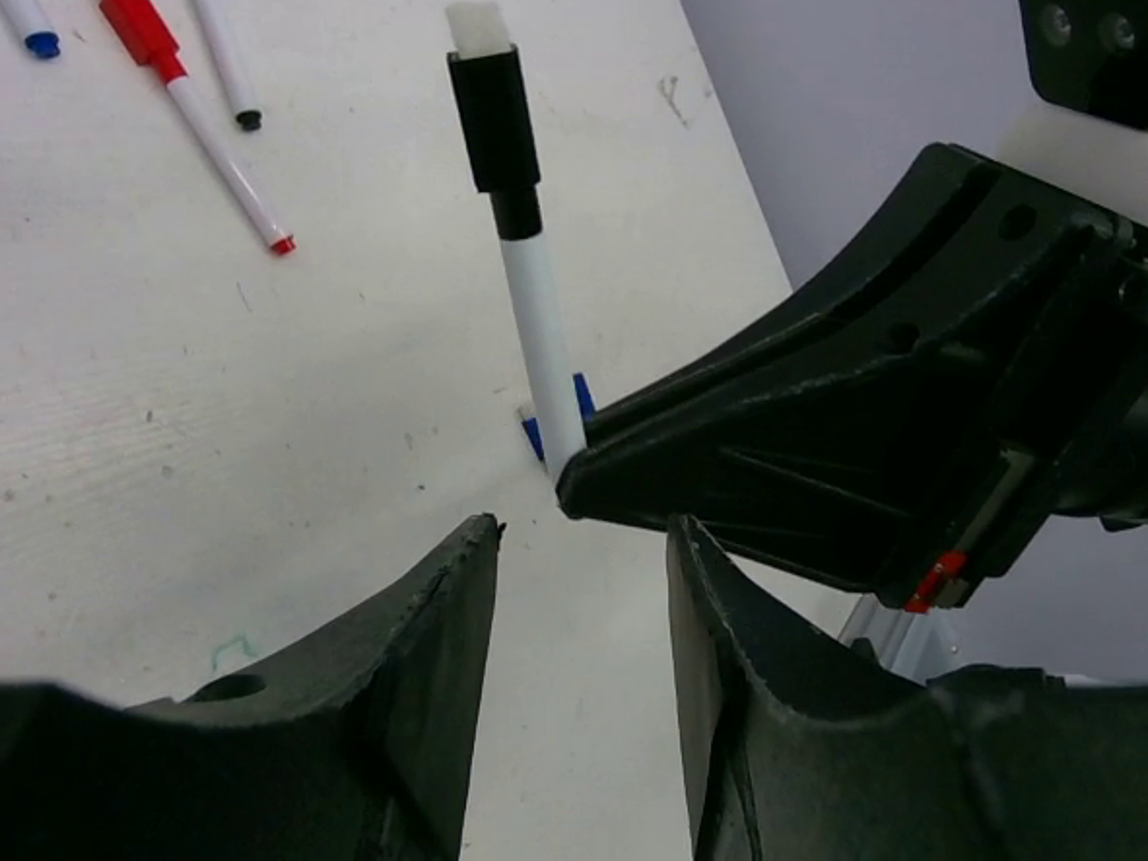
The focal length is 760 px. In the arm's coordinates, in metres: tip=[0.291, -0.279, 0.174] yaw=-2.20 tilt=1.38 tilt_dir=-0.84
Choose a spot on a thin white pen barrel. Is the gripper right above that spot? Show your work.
Thin white pen barrel: at (529, 263)
Where the gripper would land: (225, 618)
Error right in the picture ≈ -0.027 m (measured parallel to the ground, though from here the point appears right of the landing spot)
Error up in the picture ≈ 0.044 m
Picture right, in the arm's axes = (cos(yaw), sin(yaw)) = (cos(-2.20), sin(-2.20)) = (-0.589, -0.808)
Picture up, in the arm's axes = (-sin(yaw), cos(yaw)) = (0.808, -0.589)
Move = error right · picture right + error up · picture up = -0.027 · (-0.589, -0.808) + 0.044 · (0.808, -0.589) = (0.051, -0.004) m
Target = tip + move = (0.291, -0.279) + (0.051, -0.004) = (0.342, -0.283) m
Length of the move = √(0.051² + (-0.004)²) = 0.051 m
Lined up (within 0.02 m)? 0.051 ≥ 0.02, so no
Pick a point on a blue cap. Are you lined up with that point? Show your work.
Blue cap: at (45, 43)
Where the gripper would land: (225, 618)
Error right in the picture ≈ -0.101 m
Error up in the picture ≈ 0.170 m
Picture right, in the arm's axes = (cos(yaw), sin(yaw)) = (cos(-2.20), sin(-2.20)) = (-0.589, -0.808)
Picture up, in the arm's axes = (-sin(yaw), cos(yaw)) = (0.808, -0.589)
Move = error right · picture right + error up · picture up = -0.101 · (-0.589, -0.808) + 0.170 · (0.808, -0.589) = (0.197, -0.019) m
Target = tip + move = (0.291, -0.279) + (0.197, -0.019) = (0.488, -0.298) m
Length of the move = √(0.197² + (-0.019)²) = 0.198 m
Lined up (within 0.02 m)? 0.198 ≥ 0.02, so no
